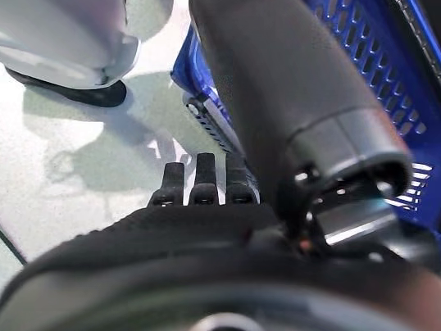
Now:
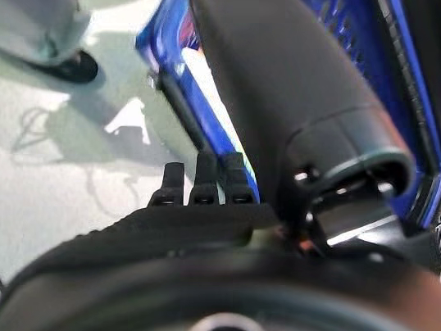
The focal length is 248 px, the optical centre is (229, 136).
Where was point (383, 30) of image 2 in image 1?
[396, 15]
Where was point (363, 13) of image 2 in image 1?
[374, 1]
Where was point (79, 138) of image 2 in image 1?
[114, 161]
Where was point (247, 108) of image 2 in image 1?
on the gripper
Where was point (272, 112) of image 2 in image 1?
on the gripper
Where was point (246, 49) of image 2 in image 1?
on the gripper
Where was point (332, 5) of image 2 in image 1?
out of view
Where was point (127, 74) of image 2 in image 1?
[150, 95]
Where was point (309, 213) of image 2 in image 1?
on the gripper
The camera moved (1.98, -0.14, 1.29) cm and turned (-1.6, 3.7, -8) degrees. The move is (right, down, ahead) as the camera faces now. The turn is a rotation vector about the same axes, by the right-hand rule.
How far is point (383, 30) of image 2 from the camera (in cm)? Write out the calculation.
Same point in image 1: (396, 15)
Lens distortion: small
With the camera's turn undone = (396, 15) rotated by (1.6, -3.7, 8) degrees = (391, 34)
Parallax in x = 391 - 383 = 8 px, too small to triangulate
Estimated depth ~ 32.5 cm
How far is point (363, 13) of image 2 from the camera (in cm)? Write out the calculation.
Same point in image 1: (374, 1)
Lens distortion: small
With the camera's turn undone = (374, 1) rotated by (1.6, -3.7, 8) degrees = (372, 17)
Parallax in x = 372 - 363 = 9 px, too small to triangulate
Estimated depth ~ 33.1 cm
